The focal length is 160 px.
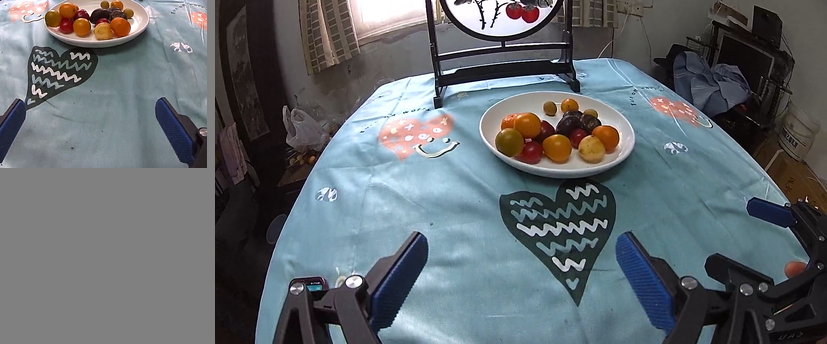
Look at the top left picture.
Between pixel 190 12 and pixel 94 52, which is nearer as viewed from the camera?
pixel 94 52

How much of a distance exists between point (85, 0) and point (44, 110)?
1.163 ft

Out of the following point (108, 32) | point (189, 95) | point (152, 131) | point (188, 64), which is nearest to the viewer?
point (152, 131)

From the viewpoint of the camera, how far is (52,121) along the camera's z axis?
214 millimetres

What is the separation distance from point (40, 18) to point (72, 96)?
299 millimetres

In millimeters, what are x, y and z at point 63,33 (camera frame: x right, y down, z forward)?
(-92, -113, 333)

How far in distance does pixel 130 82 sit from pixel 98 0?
0.307 m

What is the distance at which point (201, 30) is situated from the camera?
0.333 meters

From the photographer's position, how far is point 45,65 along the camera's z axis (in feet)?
0.905

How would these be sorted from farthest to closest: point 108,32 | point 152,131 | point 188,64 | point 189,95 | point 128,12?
point 128,12
point 108,32
point 188,64
point 189,95
point 152,131

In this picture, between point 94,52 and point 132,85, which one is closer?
point 132,85

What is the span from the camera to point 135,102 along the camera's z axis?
23.1 cm

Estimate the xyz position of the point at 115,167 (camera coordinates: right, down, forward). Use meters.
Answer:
(0.016, 0.104, 0.173)

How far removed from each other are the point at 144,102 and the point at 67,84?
0.127m

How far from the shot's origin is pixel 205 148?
0.060 meters

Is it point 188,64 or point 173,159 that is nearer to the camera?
point 173,159

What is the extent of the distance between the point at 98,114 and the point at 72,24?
0.214 metres

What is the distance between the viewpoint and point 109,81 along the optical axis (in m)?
0.259

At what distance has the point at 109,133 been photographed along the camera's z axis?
20.3 centimetres

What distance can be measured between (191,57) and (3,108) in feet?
1.139

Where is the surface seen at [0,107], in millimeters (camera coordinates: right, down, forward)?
(-171, 47, 223)

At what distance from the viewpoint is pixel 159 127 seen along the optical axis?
7.99 inches

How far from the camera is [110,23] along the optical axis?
1.019ft
